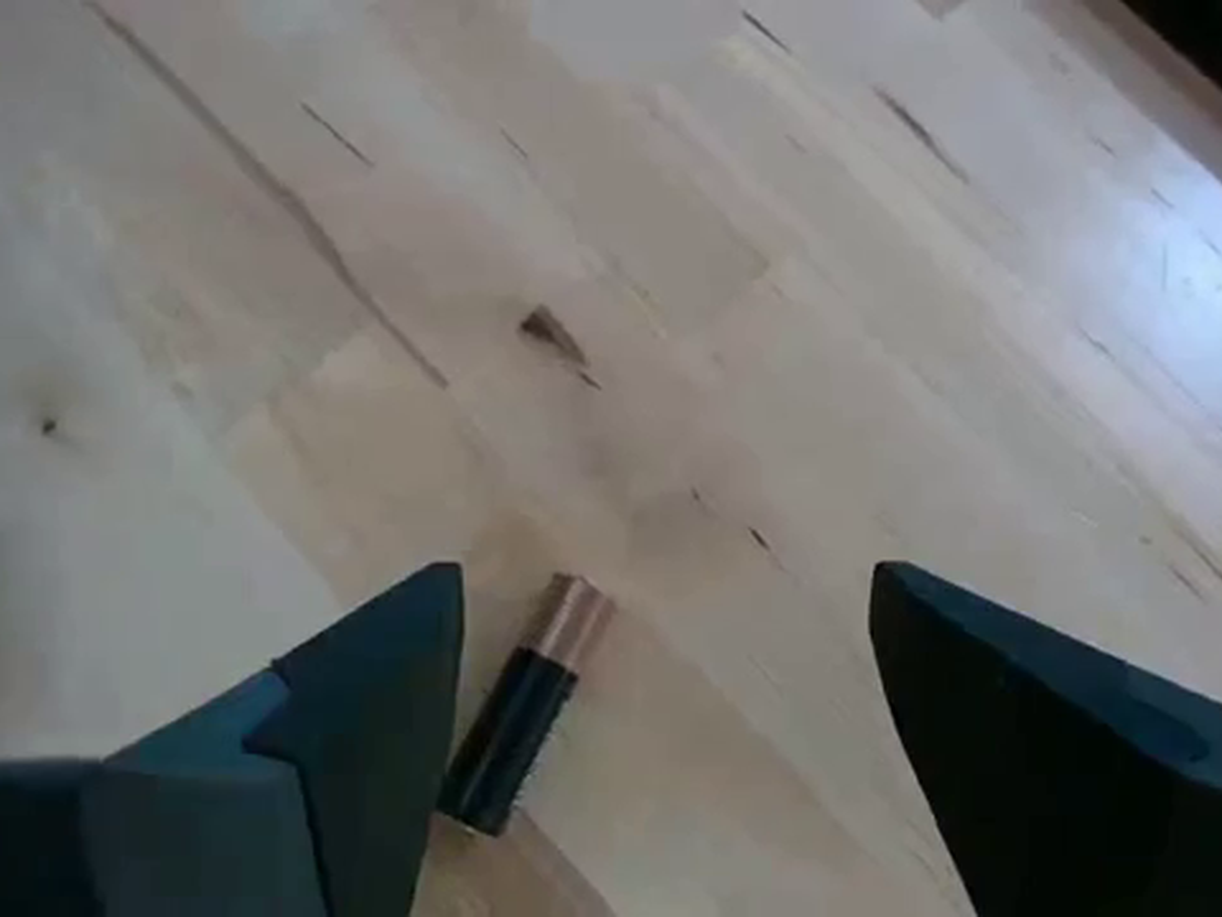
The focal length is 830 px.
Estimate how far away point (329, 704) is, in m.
0.069
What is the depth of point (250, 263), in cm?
18.1
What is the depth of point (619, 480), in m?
0.180
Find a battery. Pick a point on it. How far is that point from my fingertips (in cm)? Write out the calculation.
Where the fingertips would meet: pixel (690, 602), depth ≈ 10.9 cm
Battery: pixel (520, 701), depth ≈ 15.6 cm
Ahead = object depth - fingertip depth = 15.6 - 10.9 = 4.7 cm
Right of the fingertips ≈ -2.7 cm
Down from the fingertips ≈ 2.7 cm
Distance = √(ahead² + right² + down²) = √(4.7² + (-2.7)² + 2.7²) = 6.1 cm
